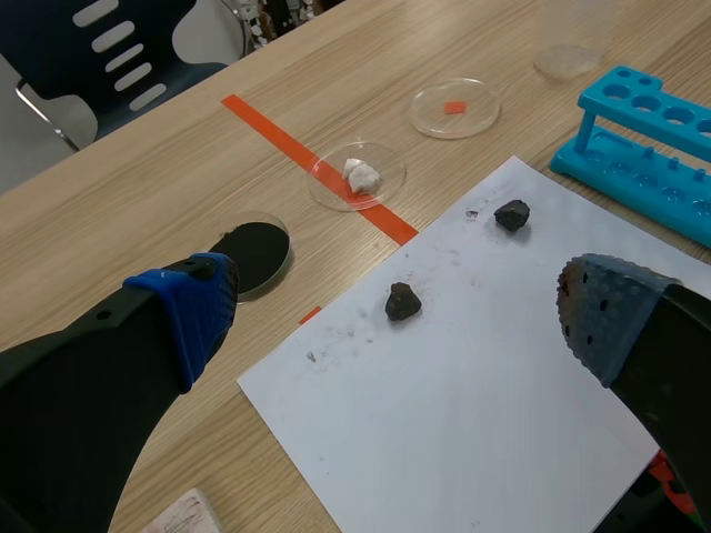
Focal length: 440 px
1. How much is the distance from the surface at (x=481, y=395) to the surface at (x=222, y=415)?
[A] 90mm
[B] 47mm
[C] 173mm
C
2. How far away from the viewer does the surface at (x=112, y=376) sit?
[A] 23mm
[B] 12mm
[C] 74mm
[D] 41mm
C
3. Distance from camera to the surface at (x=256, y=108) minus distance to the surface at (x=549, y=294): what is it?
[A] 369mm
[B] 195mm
B
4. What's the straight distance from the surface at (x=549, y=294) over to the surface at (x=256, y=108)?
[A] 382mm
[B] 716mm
A
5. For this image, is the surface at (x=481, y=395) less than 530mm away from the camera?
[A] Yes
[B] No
A
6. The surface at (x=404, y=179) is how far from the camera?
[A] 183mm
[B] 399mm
B
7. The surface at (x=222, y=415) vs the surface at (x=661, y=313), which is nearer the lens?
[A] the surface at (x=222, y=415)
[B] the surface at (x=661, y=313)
B
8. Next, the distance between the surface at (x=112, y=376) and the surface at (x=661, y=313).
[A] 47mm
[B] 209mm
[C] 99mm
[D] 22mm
C
